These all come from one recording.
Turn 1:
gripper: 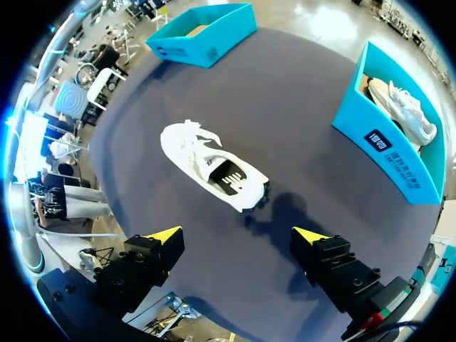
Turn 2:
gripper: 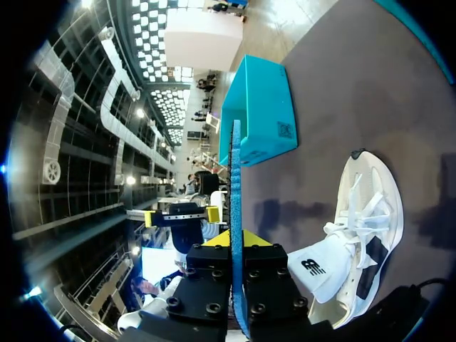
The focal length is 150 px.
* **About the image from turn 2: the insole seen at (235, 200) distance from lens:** 9.2 centimetres
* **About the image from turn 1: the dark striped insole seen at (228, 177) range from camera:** 29.9 centimetres
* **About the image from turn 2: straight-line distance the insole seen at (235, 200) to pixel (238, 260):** 3.8 centimetres
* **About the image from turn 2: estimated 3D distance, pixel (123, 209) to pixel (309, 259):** 752.0 centimetres
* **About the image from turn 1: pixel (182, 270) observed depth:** 33.3 centimetres
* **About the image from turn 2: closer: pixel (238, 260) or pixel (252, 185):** Pixel (238, 260)
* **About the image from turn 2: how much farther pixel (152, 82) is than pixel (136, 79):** 87.8 centimetres
